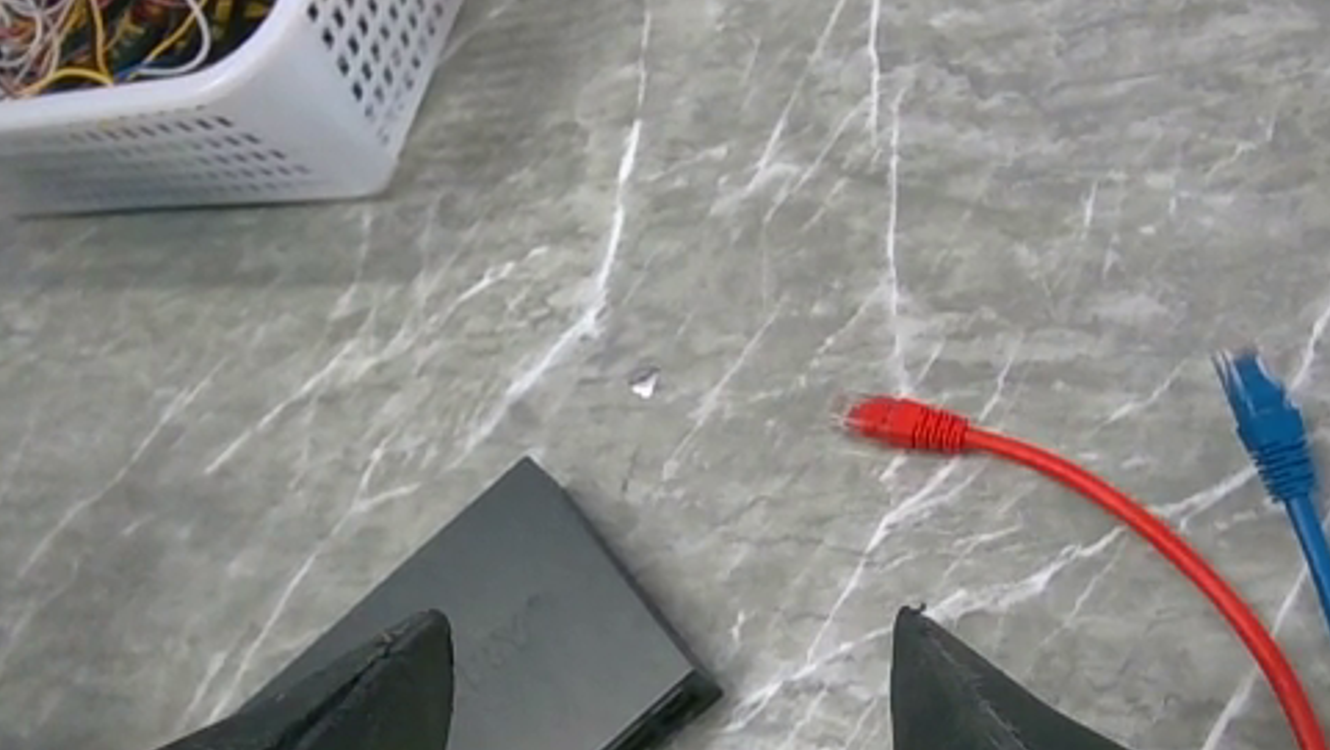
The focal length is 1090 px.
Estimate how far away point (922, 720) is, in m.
0.125
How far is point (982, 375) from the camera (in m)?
0.337
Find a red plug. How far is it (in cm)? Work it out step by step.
Pixel: (908, 424)
Endpoints: (853, 409), (967, 441)
Size in pixels = sqrt((967 - 853)^2 + (441 - 409)^2) = 118 px
Real size: about 3.7 cm
Distance = focal length * real size / size in pixels = 1090 * 3.7 / 118 = 34.2 cm
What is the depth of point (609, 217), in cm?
42.3
